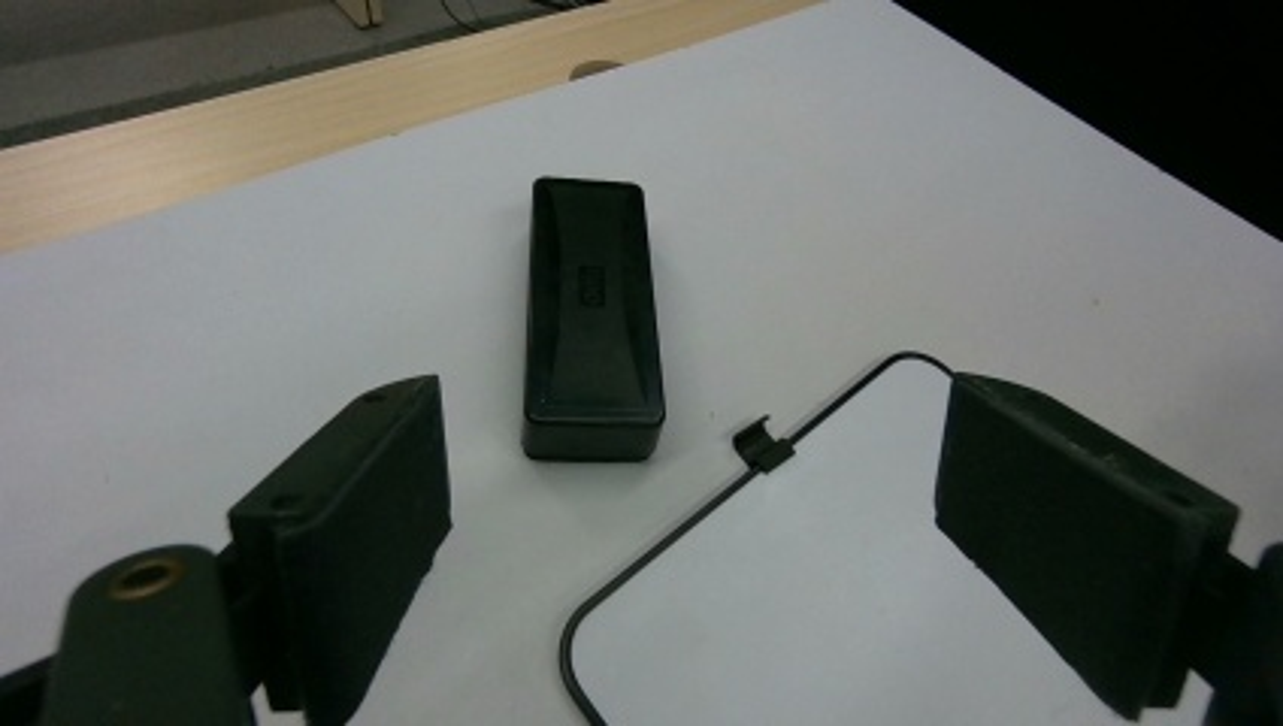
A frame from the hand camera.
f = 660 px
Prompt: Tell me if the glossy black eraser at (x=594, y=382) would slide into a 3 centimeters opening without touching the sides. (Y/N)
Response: N

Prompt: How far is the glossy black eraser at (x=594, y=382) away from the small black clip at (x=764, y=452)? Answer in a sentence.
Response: Taking depth into account, the glossy black eraser at (x=594, y=382) and the small black clip at (x=764, y=452) are 7.2 centimeters apart.

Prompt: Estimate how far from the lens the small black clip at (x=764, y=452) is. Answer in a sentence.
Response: The small black clip at (x=764, y=452) appears at a camera distance of 25.2 centimeters.

